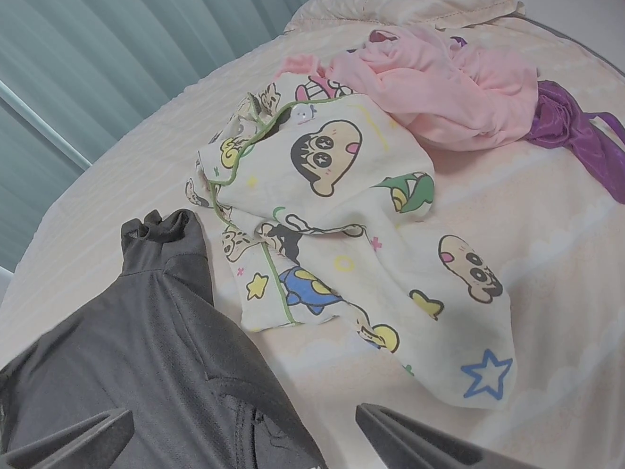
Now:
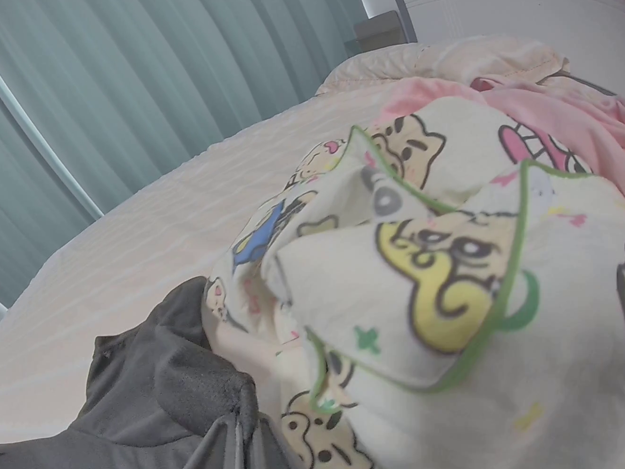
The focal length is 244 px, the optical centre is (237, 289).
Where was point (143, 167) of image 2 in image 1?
[123, 113]
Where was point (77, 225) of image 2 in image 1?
[66, 177]
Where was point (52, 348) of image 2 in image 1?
[79, 263]
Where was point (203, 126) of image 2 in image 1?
[178, 68]
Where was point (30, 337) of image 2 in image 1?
[54, 267]
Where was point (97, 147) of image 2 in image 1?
[77, 101]
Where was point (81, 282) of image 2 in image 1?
[91, 216]
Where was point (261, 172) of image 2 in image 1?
[226, 111]
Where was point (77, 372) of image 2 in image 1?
[106, 264]
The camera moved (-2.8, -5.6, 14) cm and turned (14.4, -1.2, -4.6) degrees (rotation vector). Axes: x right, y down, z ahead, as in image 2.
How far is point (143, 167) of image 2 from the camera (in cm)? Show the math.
Same point in image 1: (123, 113)
Lens distortion: too large to triangulate
Depth by eye ≈ 119.2 cm
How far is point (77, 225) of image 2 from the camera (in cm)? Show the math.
Same point in image 1: (66, 177)
Lens distortion: too large to triangulate
Depth by eye ≈ 138.0 cm
